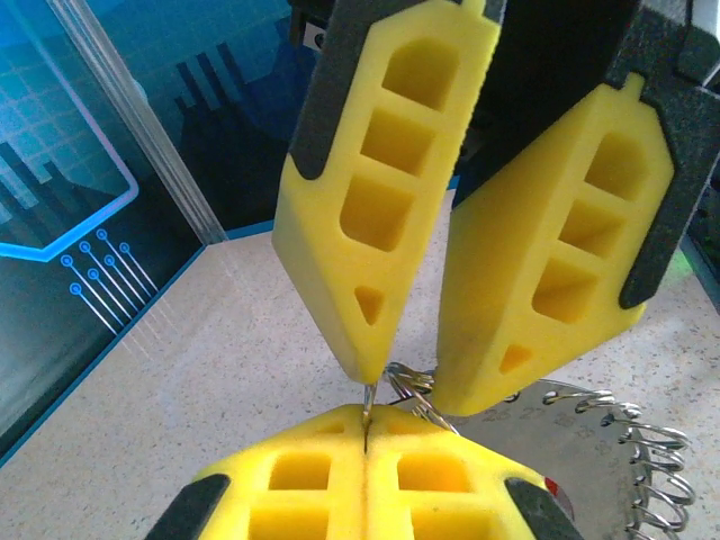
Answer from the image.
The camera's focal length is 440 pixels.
Distance from the spot at 465,98 to the spot at 394,237?
A) 2 inches B) 1 inch
=> B
How much distance separates the camera from the spot at 65,272?
A) 25 inches B) 17 inches
=> A
In terms of distance to the camera, which is greater: the spot at 394,237 or the spot at 199,37?
A) the spot at 394,237 B) the spot at 199,37
=> B
Give me the direct distance from the spot at 484,387 to the spot at 65,272.
A) 28 inches B) 62 inches
=> A
How far back from the lens is the spot at 465,98?
A) 3 inches B) 5 inches
=> A
If I'm looking through this camera, how far away is the spot at 484,387?
A) 5 inches B) 3 inches
=> B
The spot at 539,106 from the spot at 57,275, distance?
A) 28 inches B) 45 inches
=> A
